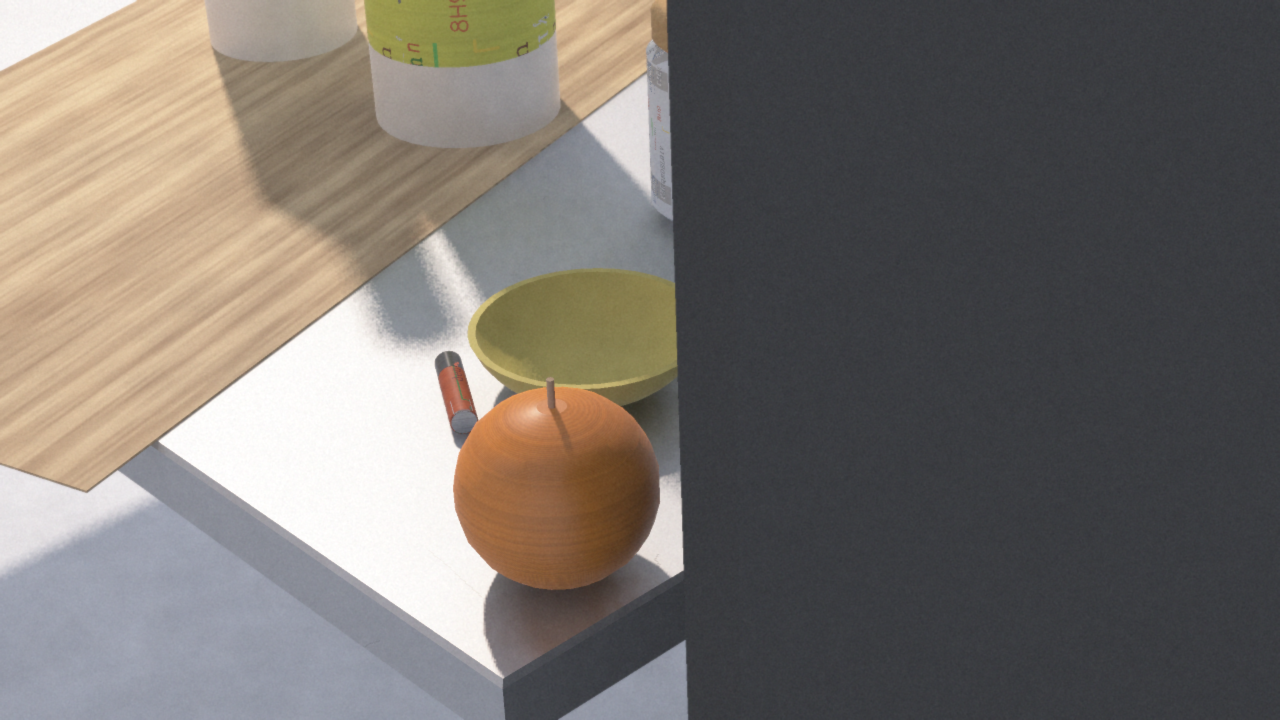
I need the actual distance from the battery at (x=455, y=392) to the spot at (x=31, y=501), not the on-screen one. [cm] No need to be exact.

116

I need the actual distance from the spot at (x=67, y=495) to the bowl at (x=581, y=333), not the on-screen one. [cm] No need to be exact.

113

I need the actual distance from the spot at (x=853, y=560) to the spot at (x=262, y=175), not the on-screen one. [cm] No need to be exact.

49

I need the actual distance from the spot at (x=1081, y=661) to the spot at (x=521, y=146), not the on-screen one. [cm] No need to be exact.

42

